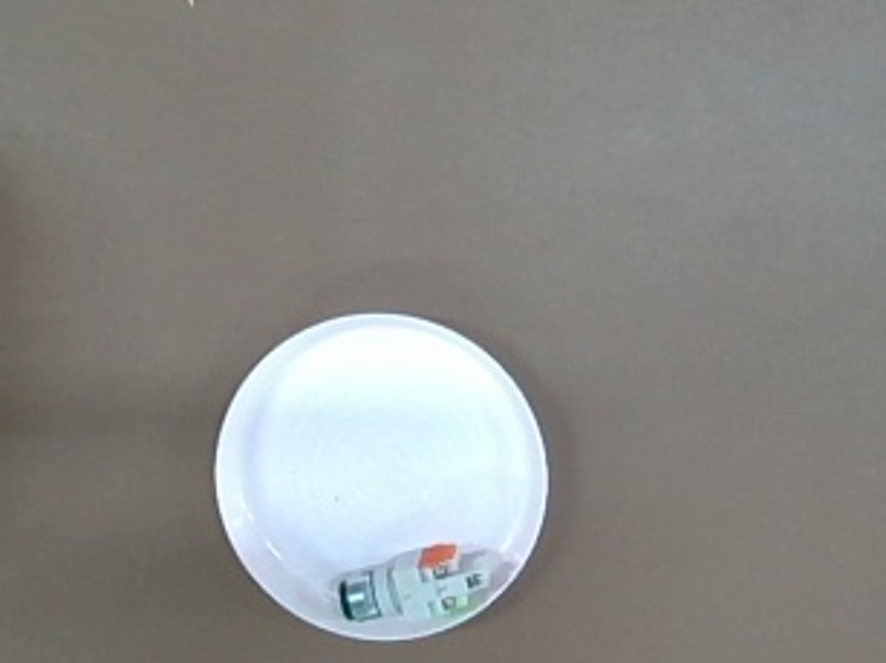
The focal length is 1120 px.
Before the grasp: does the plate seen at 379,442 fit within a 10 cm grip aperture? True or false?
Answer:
false
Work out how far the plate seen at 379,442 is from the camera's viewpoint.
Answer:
~62.7 cm
